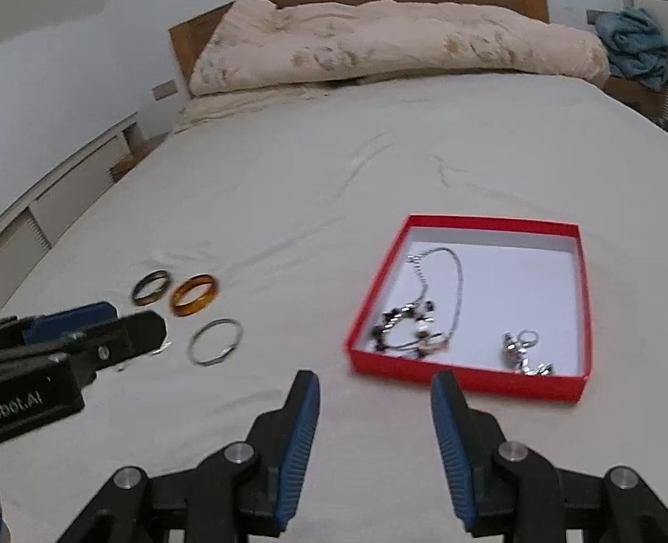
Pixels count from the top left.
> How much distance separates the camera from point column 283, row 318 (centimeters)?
42.4
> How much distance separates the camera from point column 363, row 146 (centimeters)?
78.2
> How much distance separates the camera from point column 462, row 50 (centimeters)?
108.6
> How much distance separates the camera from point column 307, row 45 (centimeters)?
127.3
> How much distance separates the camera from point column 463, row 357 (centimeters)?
31.7
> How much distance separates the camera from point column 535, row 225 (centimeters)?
38.0
